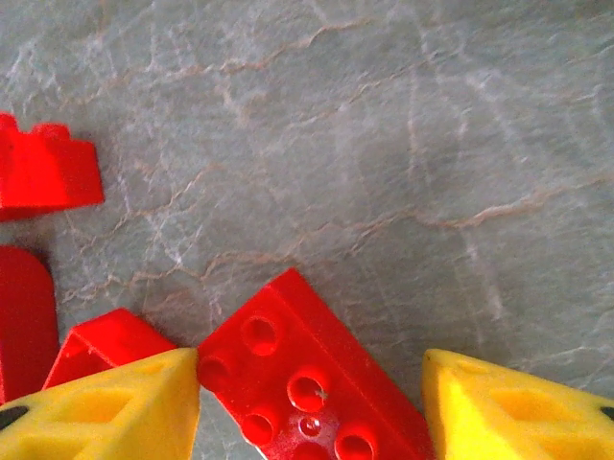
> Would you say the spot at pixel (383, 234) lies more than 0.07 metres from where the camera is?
Yes.
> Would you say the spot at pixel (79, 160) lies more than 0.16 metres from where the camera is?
No.
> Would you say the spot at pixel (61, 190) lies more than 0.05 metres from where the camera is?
Yes.
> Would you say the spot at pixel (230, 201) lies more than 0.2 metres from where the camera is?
No.
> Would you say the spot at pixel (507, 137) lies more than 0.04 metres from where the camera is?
Yes.
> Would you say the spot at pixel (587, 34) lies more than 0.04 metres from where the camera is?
Yes.
